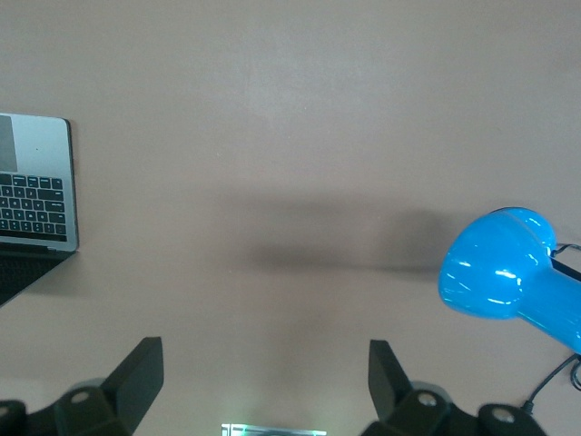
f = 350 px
In terms of distance to the camera, which is greater: the point at <562, 22> or the point at <498, 251>?
[1] the point at <562, 22>
[2] the point at <498, 251>
Answer:
[1] the point at <562, 22>
In terms of distance to the camera, which is greater: the point at <428, 199> or the point at <467, 291>?
[1] the point at <467, 291>
[2] the point at <428, 199>
Answer:
[2] the point at <428, 199>
In terms of distance to the camera, which is greater: the point at <240, 338> or the point at <359, 23>?
[1] the point at <240, 338>
[2] the point at <359, 23>
Answer:
[1] the point at <240, 338>
Could you estimate how far the point at <312, 336> is from the camera?
[1] 327 mm
[2] 1119 mm
[3] 605 mm
Answer:
[3] 605 mm
how far between the point at <312, 336> and the point at <498, 251>
[1] 70 mm
[2] 122 mm
[3] 366 mm
[4] 211 mm
Answer:
[3] 366 mm
